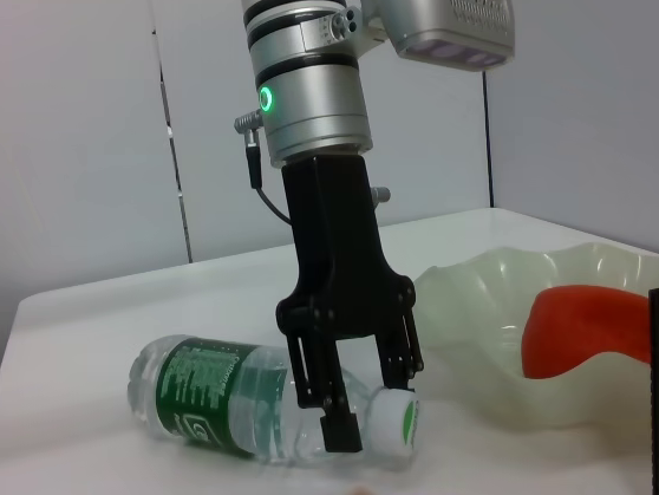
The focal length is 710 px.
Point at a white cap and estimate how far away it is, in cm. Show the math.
Position in the image: (393, 411)
Edges: (388, 455), (397, 390)
Apparent size = √((397 − 388)² + (455 − 390)²) = 66 px
True size ≈ 3.3 cm
Distance from the camera = focal length × true size ÷ apparent size = 710 × 3.3 ÷ 66 = 35.5 cm
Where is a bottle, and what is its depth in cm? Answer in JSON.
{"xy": [223, 395], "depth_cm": 39.4}
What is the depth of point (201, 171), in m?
0.869
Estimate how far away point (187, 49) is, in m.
0.837
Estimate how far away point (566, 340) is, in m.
0.409
